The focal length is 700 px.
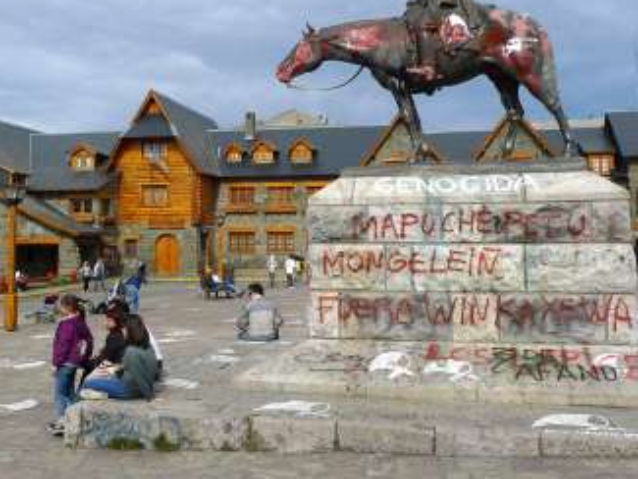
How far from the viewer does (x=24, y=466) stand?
18.7 ft

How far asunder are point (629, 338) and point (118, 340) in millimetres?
5140

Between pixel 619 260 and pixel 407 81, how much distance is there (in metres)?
3.06

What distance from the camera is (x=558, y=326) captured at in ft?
23.9

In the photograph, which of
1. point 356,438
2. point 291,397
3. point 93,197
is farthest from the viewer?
point 93,197

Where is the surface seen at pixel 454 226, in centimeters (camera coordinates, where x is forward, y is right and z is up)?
(757, 139, 14)

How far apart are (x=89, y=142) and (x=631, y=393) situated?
44.2m

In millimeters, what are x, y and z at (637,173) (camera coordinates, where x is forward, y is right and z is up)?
(43183, 18197, 3891)

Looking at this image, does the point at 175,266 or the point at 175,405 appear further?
the point at 175,266

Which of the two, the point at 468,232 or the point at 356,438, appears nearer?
the point at 356,438

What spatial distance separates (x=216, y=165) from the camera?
44.7 metres

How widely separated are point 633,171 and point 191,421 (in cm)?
4195

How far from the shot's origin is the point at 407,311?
24.8 feet

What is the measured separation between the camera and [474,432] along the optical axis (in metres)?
5.86

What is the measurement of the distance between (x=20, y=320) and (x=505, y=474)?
661 inches

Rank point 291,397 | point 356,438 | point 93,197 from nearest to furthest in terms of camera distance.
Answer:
point 356,438
point 291,397
point 93,197

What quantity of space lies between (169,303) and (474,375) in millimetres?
18771

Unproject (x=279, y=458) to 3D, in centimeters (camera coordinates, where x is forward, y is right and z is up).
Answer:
(591, -34, -181)

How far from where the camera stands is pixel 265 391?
7359mm

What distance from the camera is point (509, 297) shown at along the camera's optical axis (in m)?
7.40

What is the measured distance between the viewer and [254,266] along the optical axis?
42.8 m

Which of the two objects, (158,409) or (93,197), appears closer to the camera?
(158,409)

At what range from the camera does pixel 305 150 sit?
1705 inches
